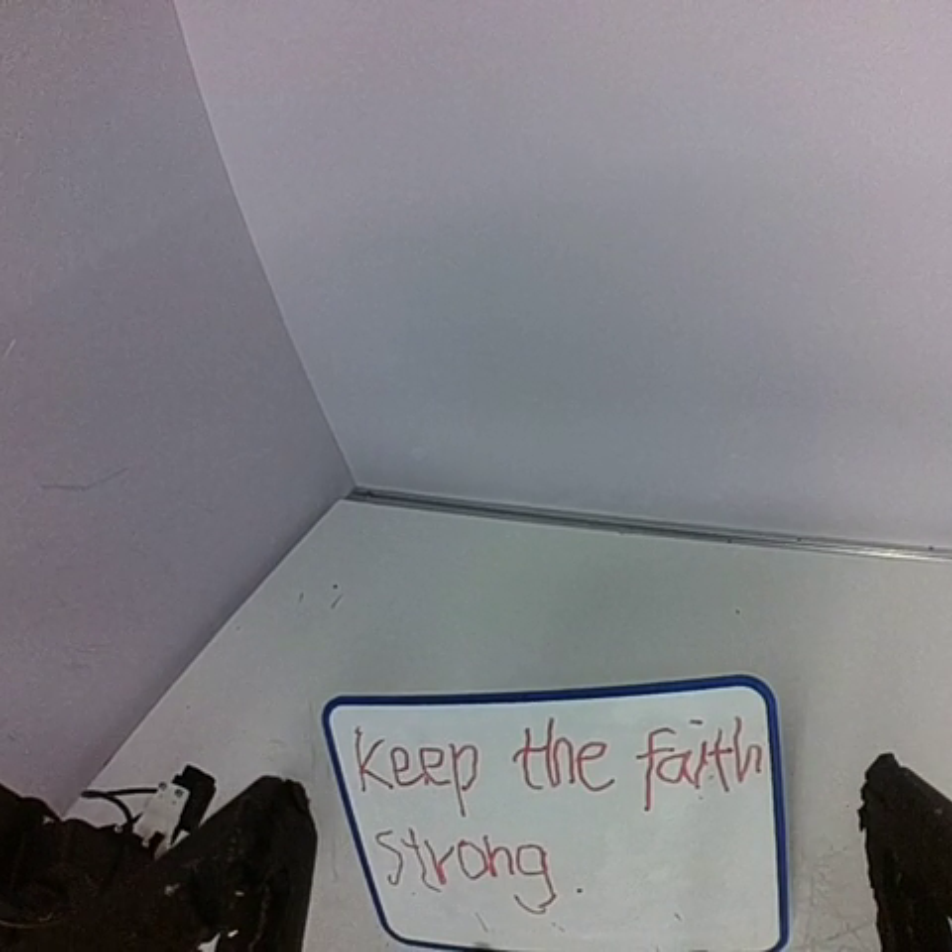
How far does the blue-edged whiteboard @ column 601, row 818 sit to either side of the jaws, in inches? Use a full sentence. Relative to the jaws, the side-to-side position of the blue-edged whiteboard @ column 601, row 818 is 0.5 inches right.
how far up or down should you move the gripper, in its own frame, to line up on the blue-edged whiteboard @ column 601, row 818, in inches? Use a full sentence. In the gripper's frame, the vertical correction needed to align with the blue-edged whiteboard @ column 601, row 818 is 10.8 inches down.
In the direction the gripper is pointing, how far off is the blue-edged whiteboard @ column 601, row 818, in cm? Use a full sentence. The approach-axis offset between the TCP and the blue-edged whiteboard @ column 601, row 818 is 19.8 centimetres.
